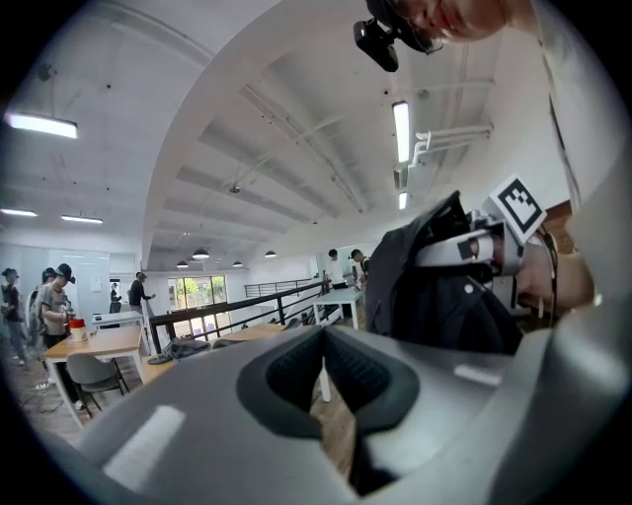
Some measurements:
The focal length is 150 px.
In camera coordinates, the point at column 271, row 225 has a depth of 6.52 m.
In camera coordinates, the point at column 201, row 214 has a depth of 3.98 m.
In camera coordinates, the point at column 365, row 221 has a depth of 5.75 m.
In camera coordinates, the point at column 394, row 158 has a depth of 2.83 m.
